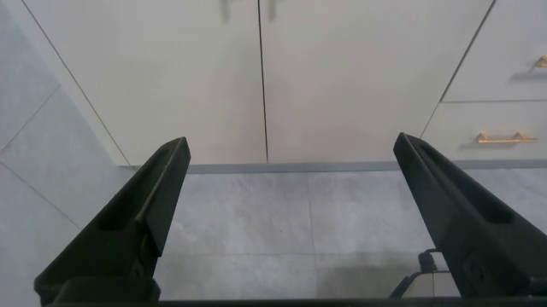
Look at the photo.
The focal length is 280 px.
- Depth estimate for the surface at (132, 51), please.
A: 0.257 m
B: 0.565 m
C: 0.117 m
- B: 0.565 m
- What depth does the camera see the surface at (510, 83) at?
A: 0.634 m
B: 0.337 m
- A: 0.634 m
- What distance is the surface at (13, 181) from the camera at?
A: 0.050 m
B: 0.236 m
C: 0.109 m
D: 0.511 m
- D: 0.511 m
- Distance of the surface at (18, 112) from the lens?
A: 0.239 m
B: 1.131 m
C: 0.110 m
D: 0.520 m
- D: 0.520 m
